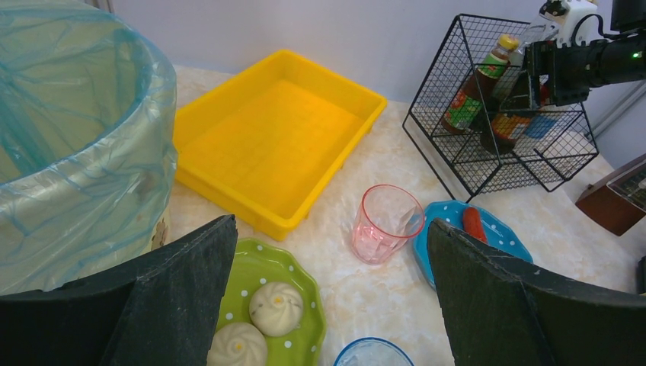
gripper tip distance to the green plate located at (265, 263): 11.3 in
